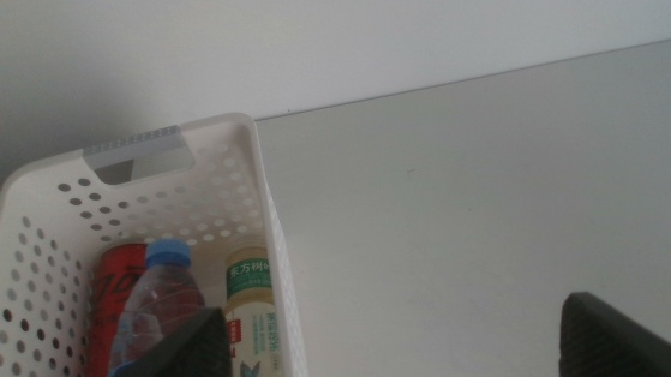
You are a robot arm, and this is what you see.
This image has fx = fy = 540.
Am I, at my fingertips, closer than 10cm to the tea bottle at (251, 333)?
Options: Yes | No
No

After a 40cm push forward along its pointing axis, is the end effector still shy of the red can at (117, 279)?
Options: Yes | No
No

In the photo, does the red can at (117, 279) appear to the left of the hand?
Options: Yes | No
Yes

